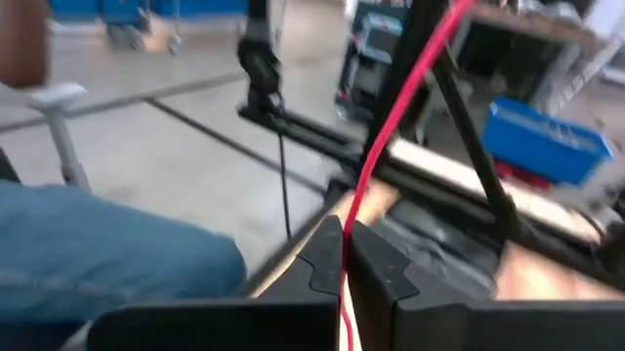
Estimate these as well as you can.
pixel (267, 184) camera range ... 168.7 cm
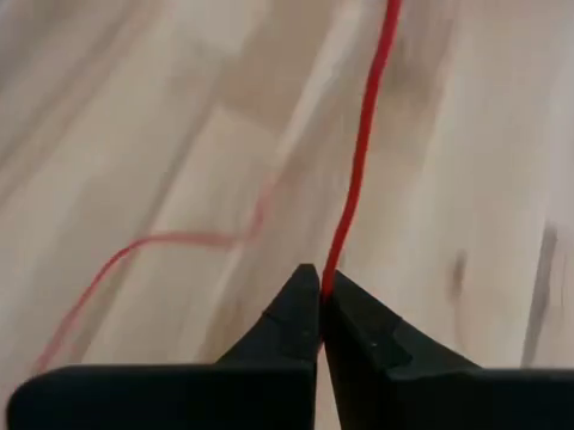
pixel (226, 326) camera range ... 19.7 cm
